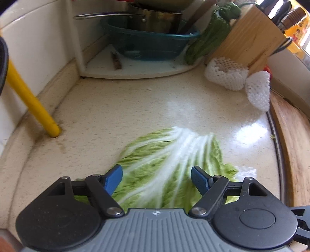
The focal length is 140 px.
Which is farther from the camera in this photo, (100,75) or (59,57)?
(100,75)

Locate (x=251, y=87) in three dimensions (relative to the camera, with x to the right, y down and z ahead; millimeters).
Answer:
(210, -96, 250)

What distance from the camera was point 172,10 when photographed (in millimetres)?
206

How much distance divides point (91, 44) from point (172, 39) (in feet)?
0.546

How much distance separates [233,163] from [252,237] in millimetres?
168

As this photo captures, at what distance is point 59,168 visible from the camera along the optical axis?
157mm

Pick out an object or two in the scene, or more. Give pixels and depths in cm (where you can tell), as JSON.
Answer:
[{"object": "cabbage leaves", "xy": [170, 170]}, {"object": "wooden knife block", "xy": [246, 37], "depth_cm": 22.3}, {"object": "yellow pipe", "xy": [33, 105], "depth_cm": 13.1}, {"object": "teal basin", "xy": [149, 46], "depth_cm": 24.8}]

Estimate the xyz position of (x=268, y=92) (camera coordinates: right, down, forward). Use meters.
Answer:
(0.232, -0.082, 0.218)

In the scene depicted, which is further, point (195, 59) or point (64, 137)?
point (195, 59)

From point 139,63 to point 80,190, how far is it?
0.256 meters

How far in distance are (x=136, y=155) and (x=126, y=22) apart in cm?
27.9

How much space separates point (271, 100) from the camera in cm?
27.6

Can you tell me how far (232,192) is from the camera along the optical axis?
83mm

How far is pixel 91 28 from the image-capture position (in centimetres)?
21.7

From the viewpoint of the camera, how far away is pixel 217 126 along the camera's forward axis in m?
0.217

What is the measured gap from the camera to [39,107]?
14.2 centimetres

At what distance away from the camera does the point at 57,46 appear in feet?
0.542
